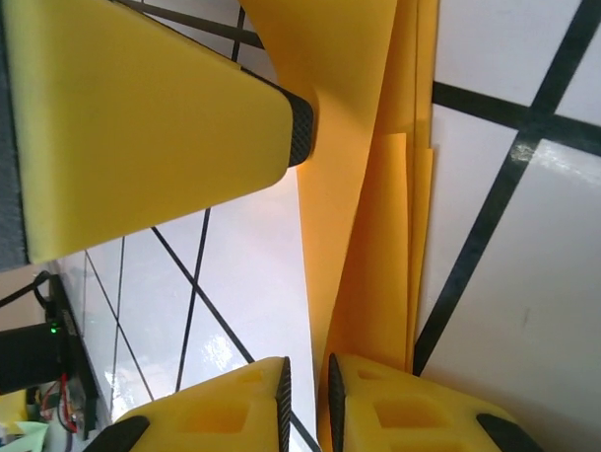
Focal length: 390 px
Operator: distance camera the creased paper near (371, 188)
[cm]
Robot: The creased paper near (371, 188) lies at roughly 8.6 cm from the camera.
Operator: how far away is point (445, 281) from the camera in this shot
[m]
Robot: From the lens, point (445, 281) is about 0.078 m away.
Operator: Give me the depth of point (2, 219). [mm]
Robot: From the lens, point (2, 219) is about 49 mm away.
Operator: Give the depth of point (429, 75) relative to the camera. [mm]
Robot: Point (429, 75) has a depth from the camera of 76 mm.
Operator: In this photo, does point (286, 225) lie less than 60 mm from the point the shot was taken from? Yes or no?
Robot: No
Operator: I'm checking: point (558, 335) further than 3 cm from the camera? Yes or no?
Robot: Yes
